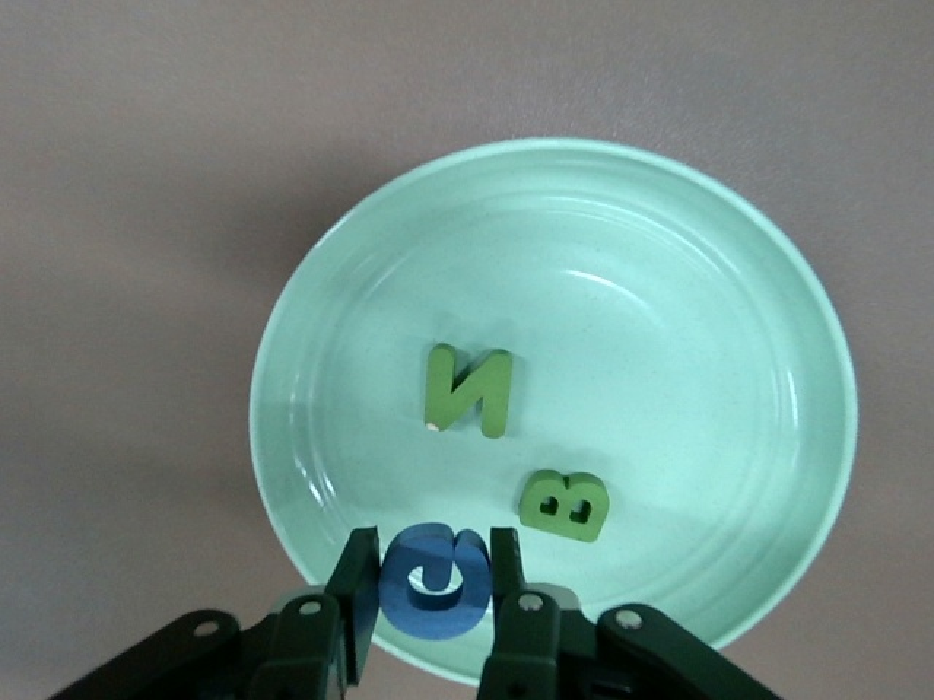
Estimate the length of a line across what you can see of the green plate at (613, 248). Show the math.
Real size ≈ 19.1 cm
Opposite edges: (264, 331), (858, 427)
Size in the image = sqrt((858 - 264)^2 + (427 - 331)^2) = 602 px
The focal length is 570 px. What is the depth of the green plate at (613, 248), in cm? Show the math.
Depth = focal length * real size / size in the image = 570 * 19.1 / 602 = 18.1 cm
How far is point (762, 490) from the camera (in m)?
0.203
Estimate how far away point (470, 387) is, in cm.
19.9
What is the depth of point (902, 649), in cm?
22.4
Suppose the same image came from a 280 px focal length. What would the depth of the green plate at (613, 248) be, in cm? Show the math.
Depth = focal length * real size / size in the image = 280 * 19.1 / 602 = 8.9 cm
